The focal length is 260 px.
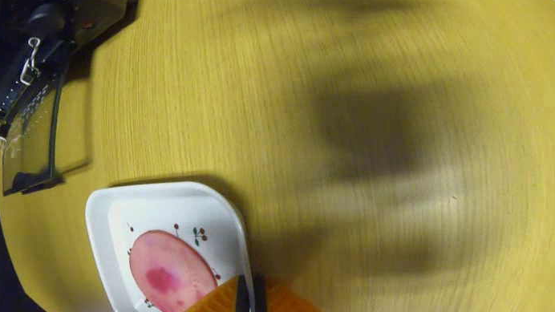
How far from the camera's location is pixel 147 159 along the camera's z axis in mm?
168

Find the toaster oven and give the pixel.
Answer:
[12, 48]

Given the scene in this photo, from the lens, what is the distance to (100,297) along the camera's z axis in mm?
197

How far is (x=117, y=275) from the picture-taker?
165 mm

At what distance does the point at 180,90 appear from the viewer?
0.161 m

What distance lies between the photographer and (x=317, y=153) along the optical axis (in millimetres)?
137

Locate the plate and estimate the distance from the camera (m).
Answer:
(112, 228), 0.171 m

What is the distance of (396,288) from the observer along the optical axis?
0.400 ft

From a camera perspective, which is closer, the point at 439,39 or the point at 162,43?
the point at 439,39

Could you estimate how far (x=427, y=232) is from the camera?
0.119 m

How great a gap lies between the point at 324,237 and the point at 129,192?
130 millimetres

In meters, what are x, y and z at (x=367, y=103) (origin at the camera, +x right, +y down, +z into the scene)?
(0.048, -0.032, 0.129)

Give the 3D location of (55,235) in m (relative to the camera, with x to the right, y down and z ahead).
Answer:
(-0.281, 0.113, 0.221)

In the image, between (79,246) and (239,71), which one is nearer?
(239,71)

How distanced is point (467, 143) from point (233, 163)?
13.6 centimetres

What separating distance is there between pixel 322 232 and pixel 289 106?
8.1 centimetres

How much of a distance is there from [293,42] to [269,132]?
64 millimetres

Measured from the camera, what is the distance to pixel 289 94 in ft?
0.463

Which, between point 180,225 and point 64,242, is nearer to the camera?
point 180,225
